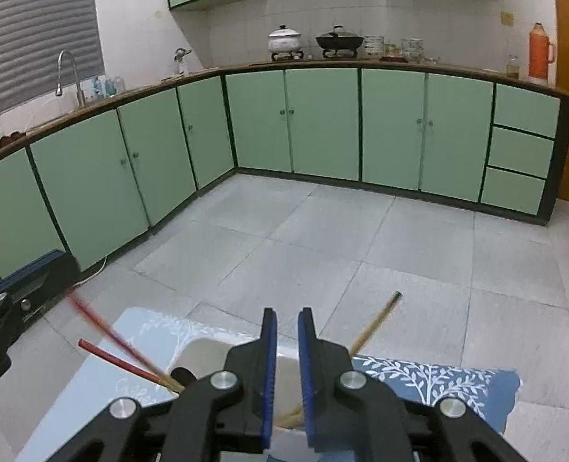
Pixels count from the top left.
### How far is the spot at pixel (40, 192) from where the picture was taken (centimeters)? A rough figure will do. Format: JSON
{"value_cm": 110}

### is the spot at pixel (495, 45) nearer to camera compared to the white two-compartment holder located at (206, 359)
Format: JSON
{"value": false}

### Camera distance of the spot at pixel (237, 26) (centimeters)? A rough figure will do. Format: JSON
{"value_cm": 223}

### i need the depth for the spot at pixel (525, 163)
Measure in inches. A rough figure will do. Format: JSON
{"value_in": 52}

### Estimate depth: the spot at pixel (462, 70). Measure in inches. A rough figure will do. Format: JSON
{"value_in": 50}

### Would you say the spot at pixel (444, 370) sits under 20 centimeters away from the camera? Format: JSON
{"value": false}

